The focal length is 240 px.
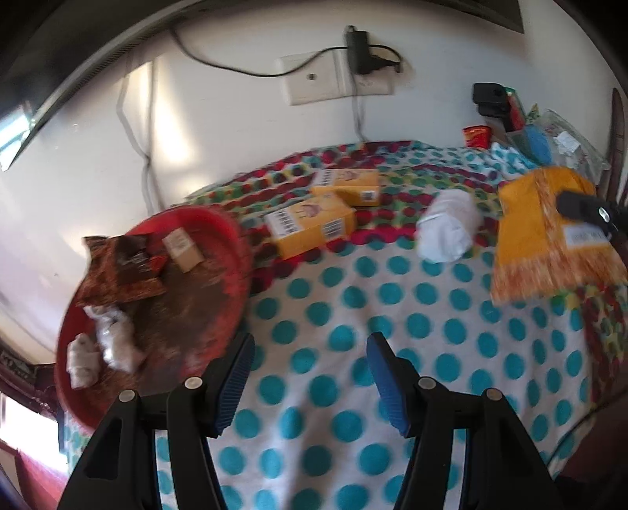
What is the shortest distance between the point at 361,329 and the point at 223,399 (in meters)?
0.14

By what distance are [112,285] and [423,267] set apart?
1.111ft

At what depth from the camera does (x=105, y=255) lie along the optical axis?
21.3 centimetres

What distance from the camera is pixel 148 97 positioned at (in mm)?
235

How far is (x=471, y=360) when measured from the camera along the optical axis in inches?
5.92

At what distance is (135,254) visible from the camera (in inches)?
9.90

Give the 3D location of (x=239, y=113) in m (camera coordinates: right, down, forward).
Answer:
(-0.108, -0.242, 0.302)

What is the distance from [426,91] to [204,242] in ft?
1.48

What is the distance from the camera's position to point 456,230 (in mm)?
196

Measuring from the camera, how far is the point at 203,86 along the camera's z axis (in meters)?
0.25

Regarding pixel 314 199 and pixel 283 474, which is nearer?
pixel 283 474

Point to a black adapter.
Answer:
[359,49]

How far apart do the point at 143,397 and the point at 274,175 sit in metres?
0.37

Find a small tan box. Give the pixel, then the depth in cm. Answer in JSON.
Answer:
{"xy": [183, 249], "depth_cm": 25.5}

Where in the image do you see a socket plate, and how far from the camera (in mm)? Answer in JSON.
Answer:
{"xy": [334, 79], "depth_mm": 278}

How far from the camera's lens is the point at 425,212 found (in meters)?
0.27

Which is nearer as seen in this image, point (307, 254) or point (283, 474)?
point (283, 474)

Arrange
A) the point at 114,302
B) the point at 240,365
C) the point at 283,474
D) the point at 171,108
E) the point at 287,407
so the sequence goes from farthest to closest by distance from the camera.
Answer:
the point at 171,108
the point at 114,302
the point at 287,407
the point at 283,474
the point at 240,365

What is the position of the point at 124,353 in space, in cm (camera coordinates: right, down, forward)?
(-18.4, 8.2, 17.7)

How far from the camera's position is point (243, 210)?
1.103 feet
